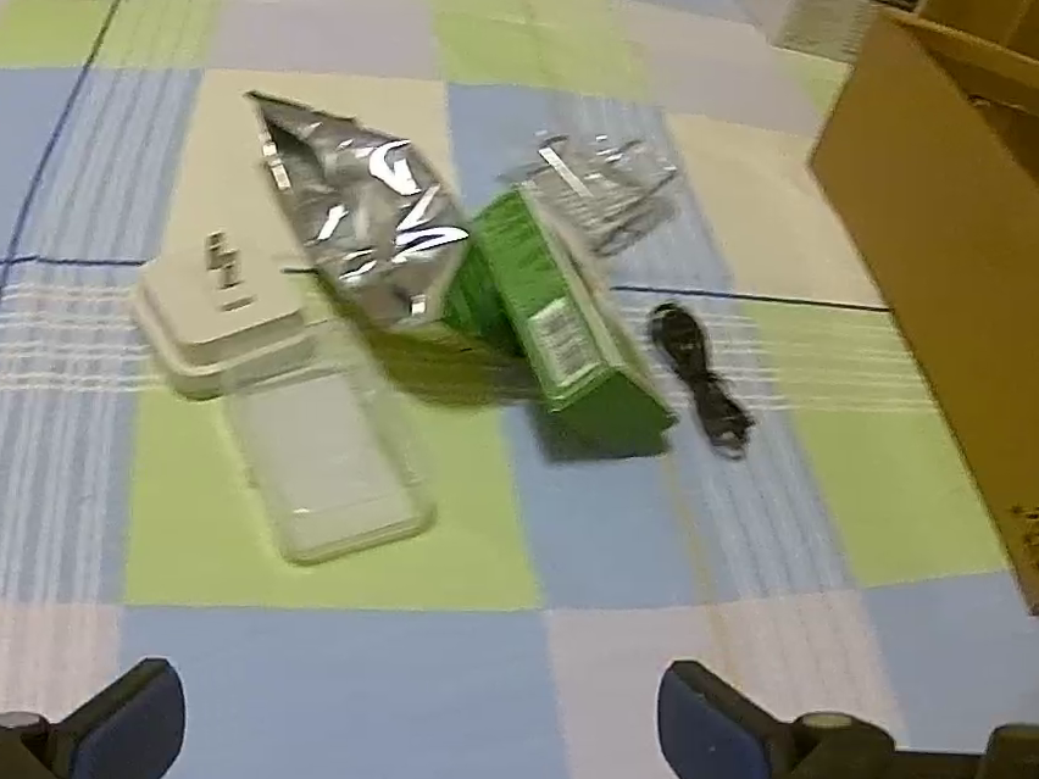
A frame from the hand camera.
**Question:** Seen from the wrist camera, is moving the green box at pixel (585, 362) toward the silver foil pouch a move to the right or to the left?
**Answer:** left

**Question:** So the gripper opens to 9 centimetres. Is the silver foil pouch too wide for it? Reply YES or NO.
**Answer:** NO

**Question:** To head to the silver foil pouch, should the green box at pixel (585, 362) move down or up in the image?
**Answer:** up

